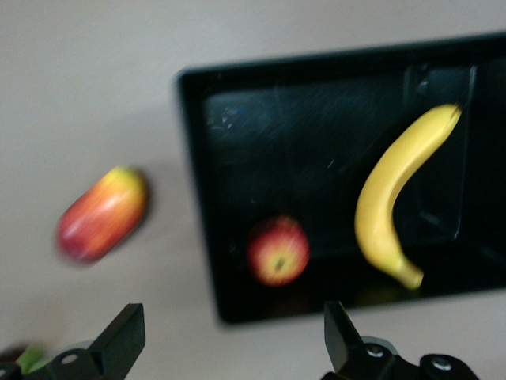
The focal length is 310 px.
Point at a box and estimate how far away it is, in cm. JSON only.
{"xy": [288, 134], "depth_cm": 34.8}
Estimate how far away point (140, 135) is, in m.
0.34
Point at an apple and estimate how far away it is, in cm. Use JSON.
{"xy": [278, 245], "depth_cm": 32.1}
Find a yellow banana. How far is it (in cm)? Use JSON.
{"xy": [425, 134], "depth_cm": 32.0}
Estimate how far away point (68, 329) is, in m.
0.41
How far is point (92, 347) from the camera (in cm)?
11.5
